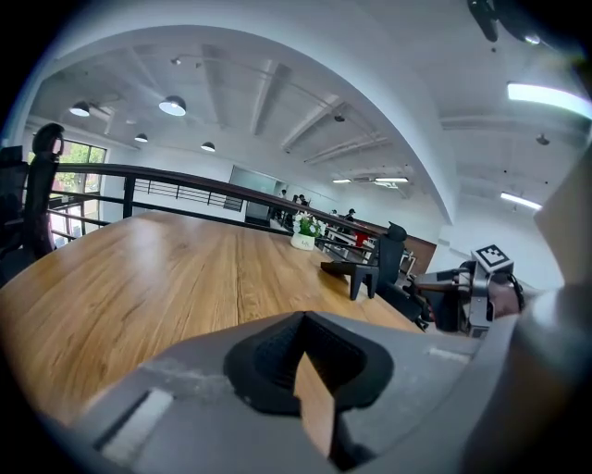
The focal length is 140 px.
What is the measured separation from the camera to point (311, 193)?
18.980 feet

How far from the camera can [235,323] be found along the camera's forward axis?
202 mm

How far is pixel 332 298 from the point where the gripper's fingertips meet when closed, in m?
0.298

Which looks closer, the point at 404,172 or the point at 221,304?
the point at 221,304

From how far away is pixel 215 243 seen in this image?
0.464 metres

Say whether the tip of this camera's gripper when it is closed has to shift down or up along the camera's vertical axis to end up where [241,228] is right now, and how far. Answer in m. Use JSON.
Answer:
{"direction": "up", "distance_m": 0.115}

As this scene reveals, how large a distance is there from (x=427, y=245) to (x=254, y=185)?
6547 millimetres

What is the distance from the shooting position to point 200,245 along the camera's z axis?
0.413 meters

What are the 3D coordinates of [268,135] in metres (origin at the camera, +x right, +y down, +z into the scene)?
(-1.071, -3.776, 4.366)

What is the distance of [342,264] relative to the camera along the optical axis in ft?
1.511

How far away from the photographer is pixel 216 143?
409.9cm

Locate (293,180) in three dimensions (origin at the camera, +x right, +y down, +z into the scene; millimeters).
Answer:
(-182, -2436, 5508)

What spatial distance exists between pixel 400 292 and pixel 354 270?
4.025 feet

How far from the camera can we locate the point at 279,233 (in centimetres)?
99.0

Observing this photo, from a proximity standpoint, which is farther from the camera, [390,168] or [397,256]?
[390,168]

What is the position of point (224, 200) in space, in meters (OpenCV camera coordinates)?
(-2.943, -1.541, 5.099)

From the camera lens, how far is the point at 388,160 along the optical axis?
10.877 ft

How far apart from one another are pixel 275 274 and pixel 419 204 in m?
5.403

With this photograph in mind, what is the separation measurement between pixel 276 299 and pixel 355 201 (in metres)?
5.903

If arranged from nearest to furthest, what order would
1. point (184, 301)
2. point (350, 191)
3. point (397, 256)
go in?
point (184, 301), point (397, 256), point (350, 191)

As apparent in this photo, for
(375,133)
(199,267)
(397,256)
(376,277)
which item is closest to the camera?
(199,267)

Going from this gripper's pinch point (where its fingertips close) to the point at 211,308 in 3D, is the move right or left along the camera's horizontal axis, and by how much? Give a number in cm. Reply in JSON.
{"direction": "left", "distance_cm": 16.2}

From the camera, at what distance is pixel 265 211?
17.228 feet

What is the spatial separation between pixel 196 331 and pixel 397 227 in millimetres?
1637

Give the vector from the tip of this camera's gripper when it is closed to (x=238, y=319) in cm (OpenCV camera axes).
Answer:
(-11.2, 8.7, 10.2)

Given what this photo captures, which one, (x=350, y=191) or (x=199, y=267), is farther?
(x=350, y=191)

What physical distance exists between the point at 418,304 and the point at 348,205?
4.945 m
